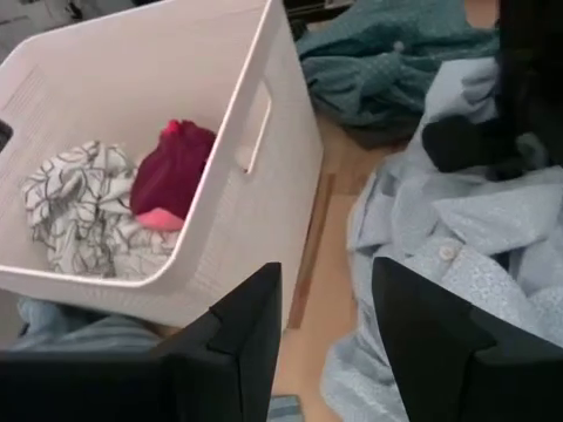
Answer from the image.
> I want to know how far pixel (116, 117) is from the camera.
approximately 20.4 in
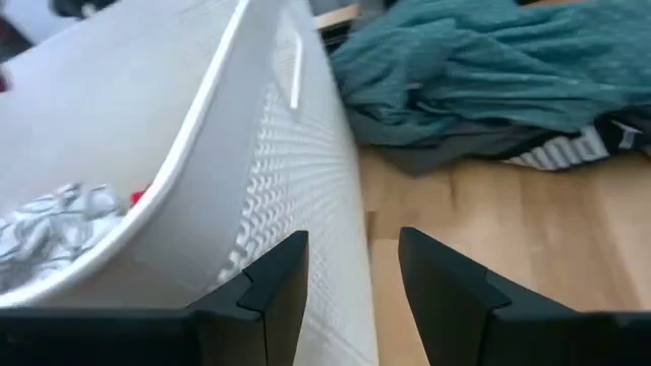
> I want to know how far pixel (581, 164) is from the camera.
approximately 9.9 in
